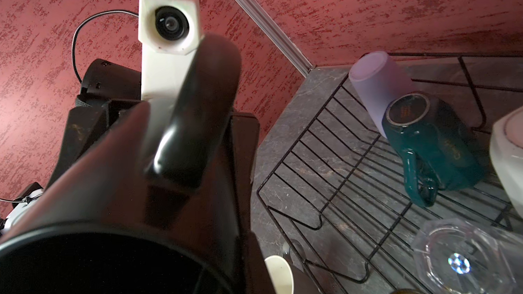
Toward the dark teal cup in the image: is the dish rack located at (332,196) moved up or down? up
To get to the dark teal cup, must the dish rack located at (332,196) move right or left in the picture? right
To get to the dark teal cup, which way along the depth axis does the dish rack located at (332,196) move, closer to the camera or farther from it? closer
